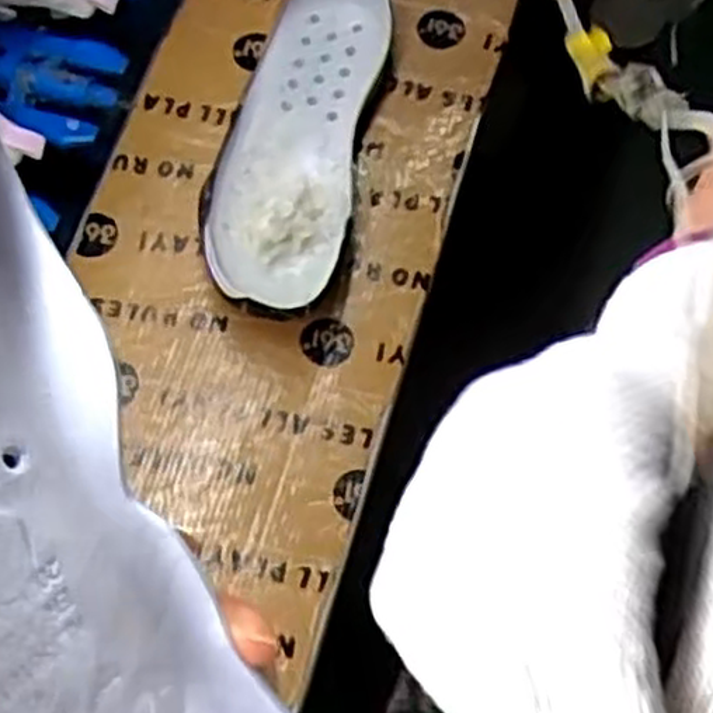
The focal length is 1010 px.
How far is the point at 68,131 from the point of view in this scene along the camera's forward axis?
70.6 centimetres

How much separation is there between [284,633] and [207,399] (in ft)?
0.499

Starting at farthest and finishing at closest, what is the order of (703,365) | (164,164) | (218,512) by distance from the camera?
(164,164) > (218,512) > (703,365)

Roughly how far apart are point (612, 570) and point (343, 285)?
46.6 centimetres

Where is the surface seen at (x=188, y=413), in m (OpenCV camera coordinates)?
(-0.105, 0.036, 0.622)

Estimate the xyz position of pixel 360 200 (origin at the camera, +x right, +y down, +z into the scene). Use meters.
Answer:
(0.001, -0.104, 0.678)

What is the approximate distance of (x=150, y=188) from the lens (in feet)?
2.189

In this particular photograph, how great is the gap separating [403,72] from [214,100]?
0.433 feet

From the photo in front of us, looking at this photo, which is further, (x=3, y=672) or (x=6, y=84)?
(x=6, y=84)

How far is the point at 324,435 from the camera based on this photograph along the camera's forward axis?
617 millimetres

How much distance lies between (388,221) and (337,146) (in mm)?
59

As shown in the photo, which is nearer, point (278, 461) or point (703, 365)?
point (703, 365)

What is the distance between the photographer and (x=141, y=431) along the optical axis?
2.013 feet

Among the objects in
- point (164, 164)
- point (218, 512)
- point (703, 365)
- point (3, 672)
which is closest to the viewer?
point (3, 672)

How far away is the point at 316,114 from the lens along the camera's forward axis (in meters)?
0.673

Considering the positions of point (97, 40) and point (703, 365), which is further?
point (97, 40)

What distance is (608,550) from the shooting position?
206 millimetres

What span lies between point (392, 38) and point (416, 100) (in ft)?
0.146

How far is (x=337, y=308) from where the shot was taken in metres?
0.653

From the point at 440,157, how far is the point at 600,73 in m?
0.229

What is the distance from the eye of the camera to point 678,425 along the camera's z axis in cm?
21.8

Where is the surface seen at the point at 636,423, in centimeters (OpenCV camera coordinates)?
(5.7, 1.4, 21.3)

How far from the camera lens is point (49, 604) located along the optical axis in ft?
0.693
